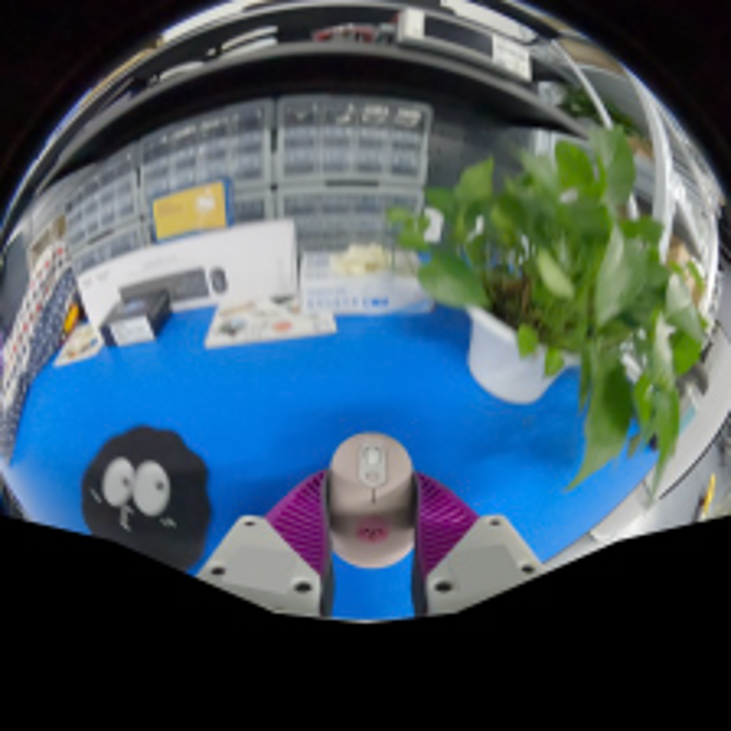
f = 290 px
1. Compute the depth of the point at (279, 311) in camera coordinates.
18.5 in
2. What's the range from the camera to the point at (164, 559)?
6.3 in
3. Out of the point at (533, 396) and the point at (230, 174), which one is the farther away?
The point at (230, 174)
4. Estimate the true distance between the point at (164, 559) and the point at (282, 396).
9.5 in
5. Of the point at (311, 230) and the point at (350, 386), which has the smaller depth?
The point at (350, 386)
